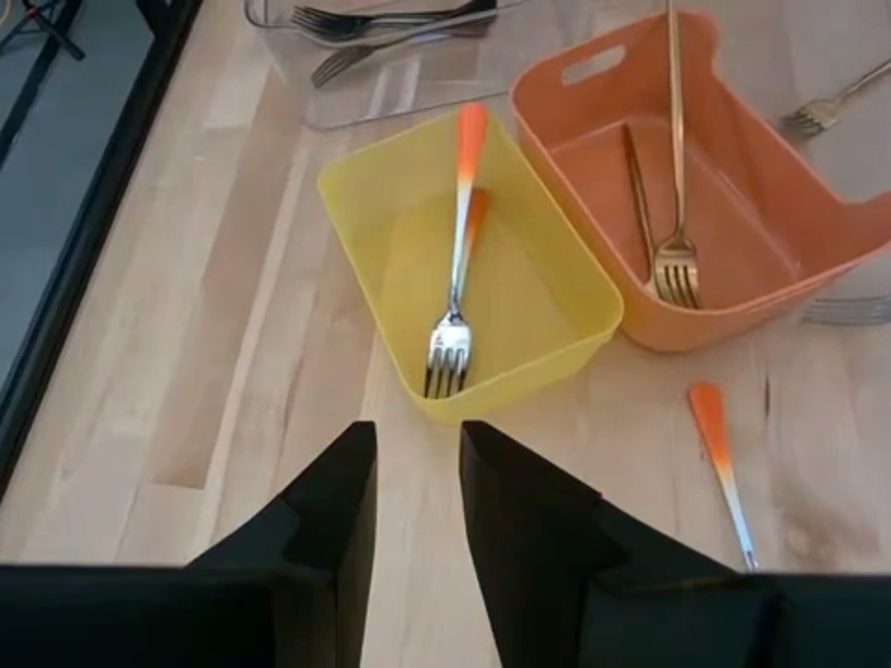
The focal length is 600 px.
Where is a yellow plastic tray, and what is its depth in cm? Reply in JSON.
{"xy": [542, 303], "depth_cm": 39.9}
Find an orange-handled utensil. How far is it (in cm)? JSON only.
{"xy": [702, 392], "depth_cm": 35.3}
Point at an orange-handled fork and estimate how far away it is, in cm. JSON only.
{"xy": [448, 362], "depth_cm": 37.3}
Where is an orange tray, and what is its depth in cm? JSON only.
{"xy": [782, 238], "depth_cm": 37.9}
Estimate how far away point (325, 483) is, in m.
0.08
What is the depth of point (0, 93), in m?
2.04
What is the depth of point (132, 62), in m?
1.98
